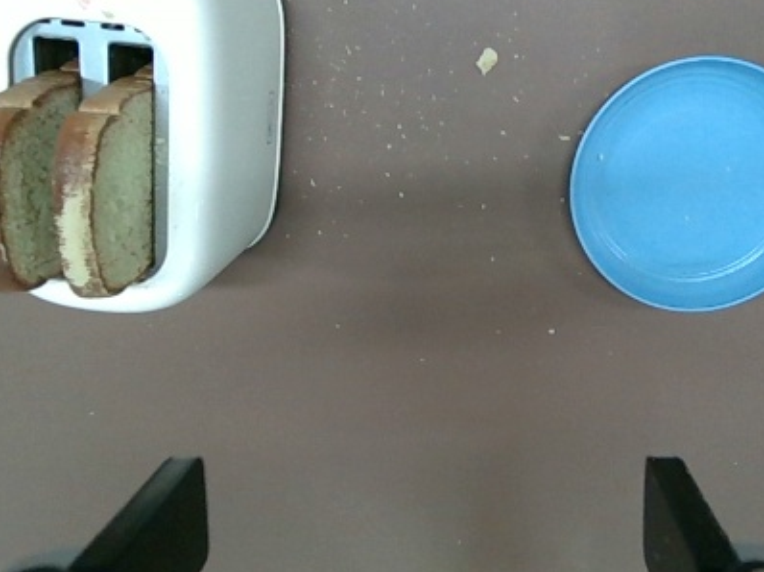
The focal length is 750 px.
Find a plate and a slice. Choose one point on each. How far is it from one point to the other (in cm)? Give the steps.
Plate: pixel (701, 173), depth ~ 57.9 cm
Slice: pixel (104, 156), depth ~ 35.9 cm
Gap across the image ~ 35.7 cm
Depth gap = 57.9 - 35.9 = 22.0 cm
Straight-line distance = sqrt(gap across the image**2 + depth gap**2) = sqrt(35.7**2 + 22.0**2) = 41.9 cm
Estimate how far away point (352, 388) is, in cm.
62.7
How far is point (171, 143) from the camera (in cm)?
41.4
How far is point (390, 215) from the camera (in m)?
0.59
